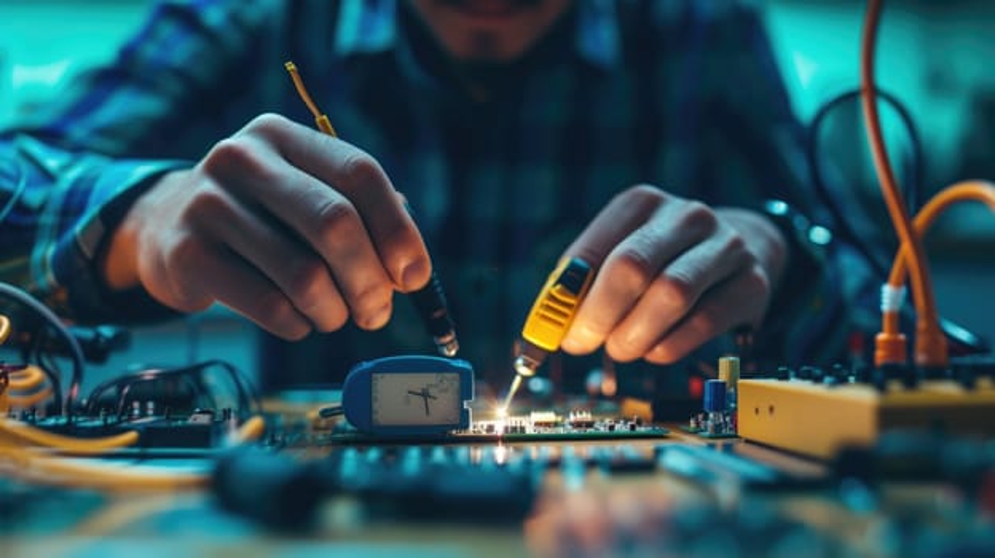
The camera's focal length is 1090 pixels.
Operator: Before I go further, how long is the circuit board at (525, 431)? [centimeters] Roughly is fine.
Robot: about 12 centimetres
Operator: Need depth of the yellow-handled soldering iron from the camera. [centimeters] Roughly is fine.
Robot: about 39 centimetres
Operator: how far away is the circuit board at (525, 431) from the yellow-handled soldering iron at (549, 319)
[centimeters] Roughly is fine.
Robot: about 4 centimetres
